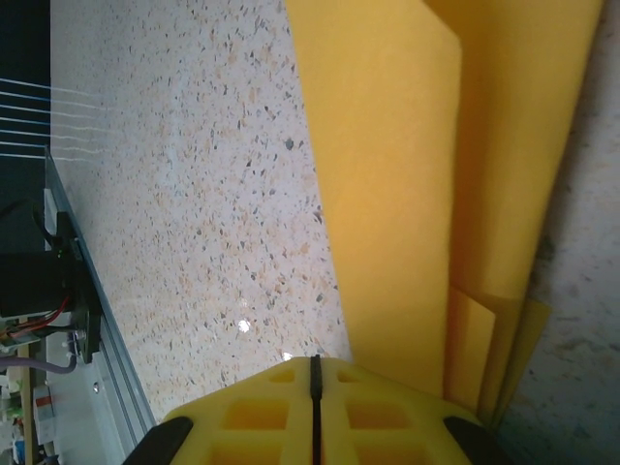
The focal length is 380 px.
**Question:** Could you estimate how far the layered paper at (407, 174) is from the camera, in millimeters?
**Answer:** ~74 mm

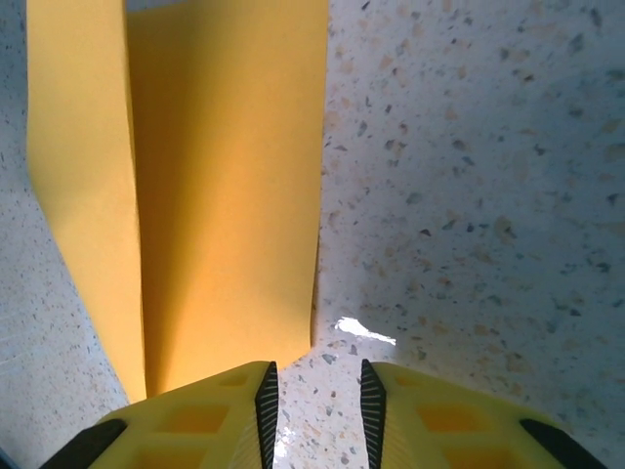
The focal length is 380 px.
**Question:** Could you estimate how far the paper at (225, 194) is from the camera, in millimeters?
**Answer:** ~120 mm

